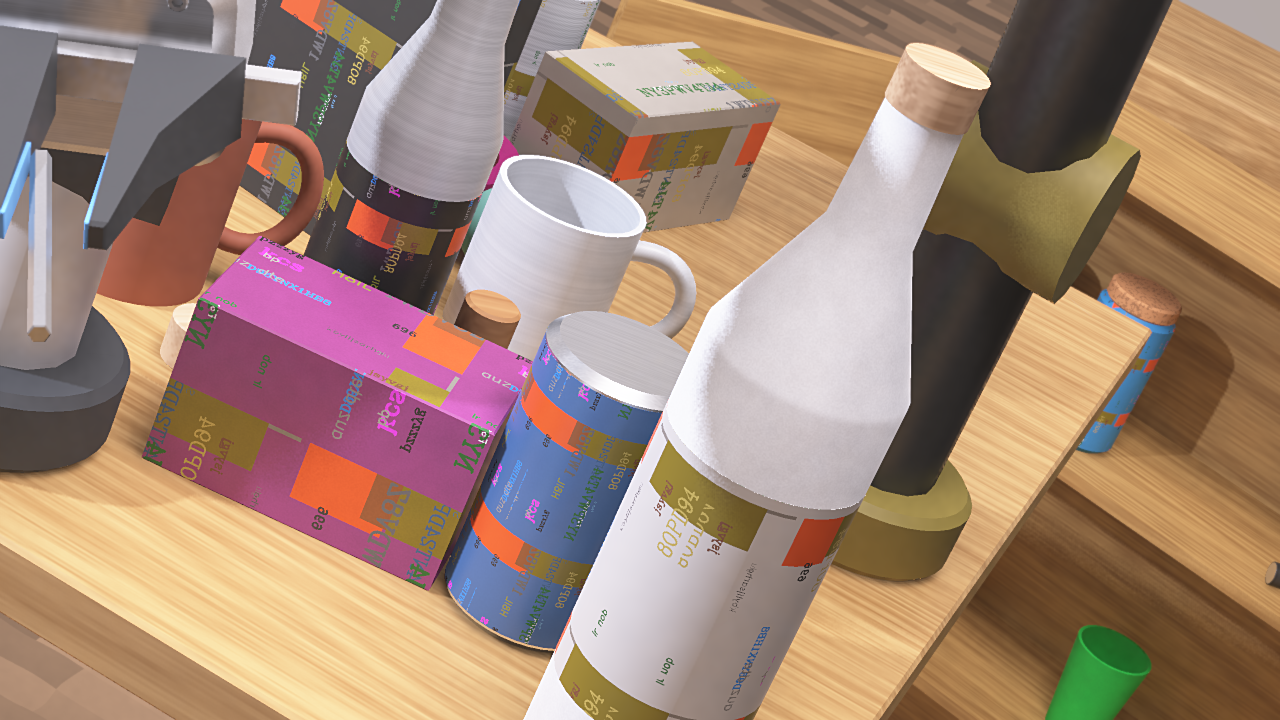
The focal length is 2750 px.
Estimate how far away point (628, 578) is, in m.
0.96
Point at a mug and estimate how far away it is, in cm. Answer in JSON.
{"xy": [561, 252], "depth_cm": 123.9}
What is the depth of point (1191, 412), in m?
2.52
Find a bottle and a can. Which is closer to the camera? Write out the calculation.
Bottle: at (767, 439), depth ~ 91.6 cm
Can: at (560, 474), depth ~ 103.4 cm
Depths: 91.6 < 103.4
Closer to the camera: bottle
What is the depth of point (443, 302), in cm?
130.1
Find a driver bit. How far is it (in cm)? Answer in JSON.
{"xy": [40, 247], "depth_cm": 57.8}
